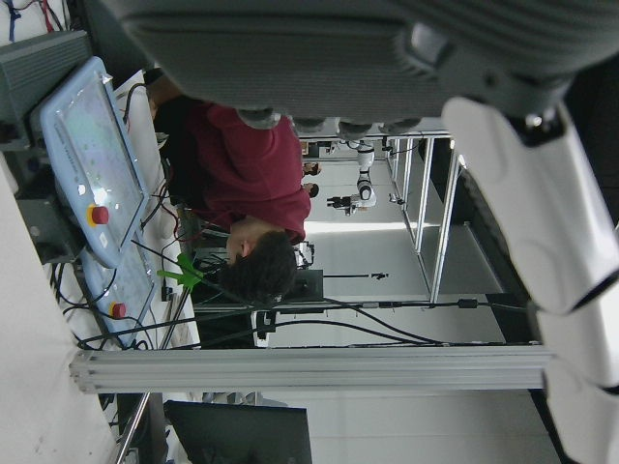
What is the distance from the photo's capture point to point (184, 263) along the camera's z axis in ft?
4.214

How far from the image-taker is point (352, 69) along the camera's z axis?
88 millimetres

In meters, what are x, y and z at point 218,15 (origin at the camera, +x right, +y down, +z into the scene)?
(-0.017, -0.038, 0.080)

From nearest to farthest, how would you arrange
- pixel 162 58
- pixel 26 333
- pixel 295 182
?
pixel 162 58 → pixel 26 333 → pixel 295 182

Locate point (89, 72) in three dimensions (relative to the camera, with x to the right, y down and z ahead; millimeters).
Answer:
(-348, -246, 700)

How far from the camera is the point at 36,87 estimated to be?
24.27 inches

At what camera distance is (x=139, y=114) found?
1071 millimetres

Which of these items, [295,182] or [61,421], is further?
[295,182]

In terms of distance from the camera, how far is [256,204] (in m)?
1.124

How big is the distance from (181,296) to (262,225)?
1.352 ft

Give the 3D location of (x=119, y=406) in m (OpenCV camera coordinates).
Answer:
(-0.382, 0.353, 0.891)

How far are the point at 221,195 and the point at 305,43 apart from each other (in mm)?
1088

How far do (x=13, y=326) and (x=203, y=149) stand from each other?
0.663m

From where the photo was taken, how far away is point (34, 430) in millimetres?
568

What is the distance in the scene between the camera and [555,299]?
6.01 inches

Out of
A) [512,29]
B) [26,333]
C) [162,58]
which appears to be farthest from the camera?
[26,333]

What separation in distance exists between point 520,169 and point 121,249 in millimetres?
782

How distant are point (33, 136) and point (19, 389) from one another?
0.327m

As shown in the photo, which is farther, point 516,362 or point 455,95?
point 516,362

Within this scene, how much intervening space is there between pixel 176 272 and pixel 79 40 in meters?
0.717

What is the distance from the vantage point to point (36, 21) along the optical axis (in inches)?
27.76

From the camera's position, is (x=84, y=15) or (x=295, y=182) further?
(x=295, y=182)

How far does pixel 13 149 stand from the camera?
0.596 metres
